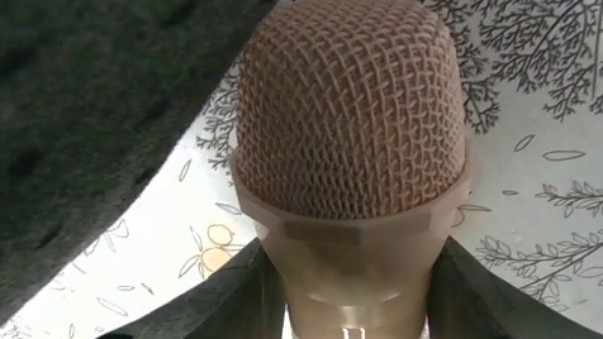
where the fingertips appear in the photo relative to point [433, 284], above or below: above
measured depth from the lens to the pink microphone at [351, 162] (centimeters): 10.1
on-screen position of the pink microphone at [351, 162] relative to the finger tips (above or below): above
